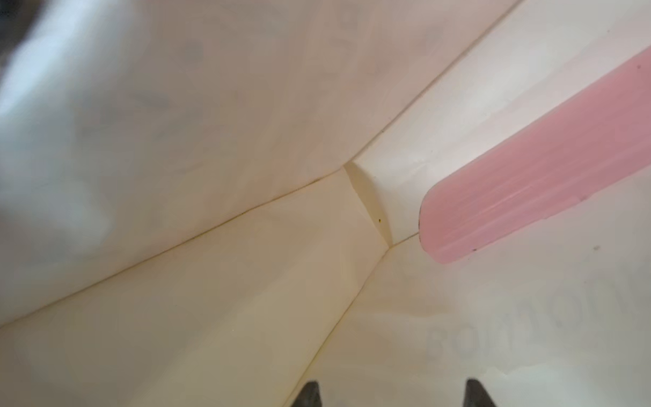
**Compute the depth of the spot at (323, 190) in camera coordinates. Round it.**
0.32m.

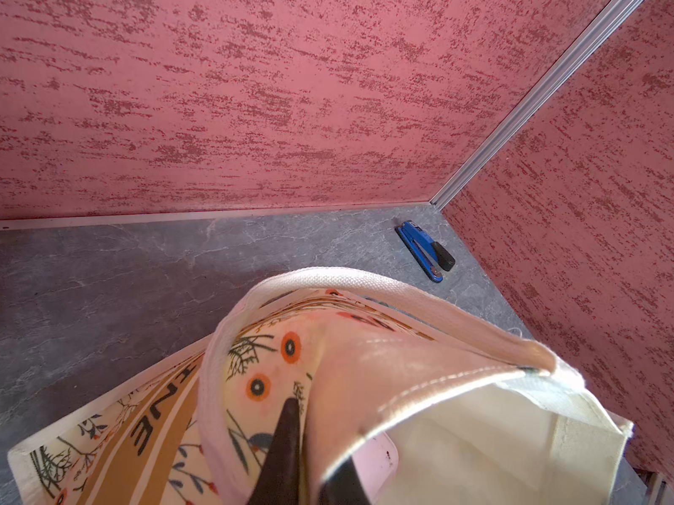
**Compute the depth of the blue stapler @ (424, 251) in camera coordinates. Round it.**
0.69m.

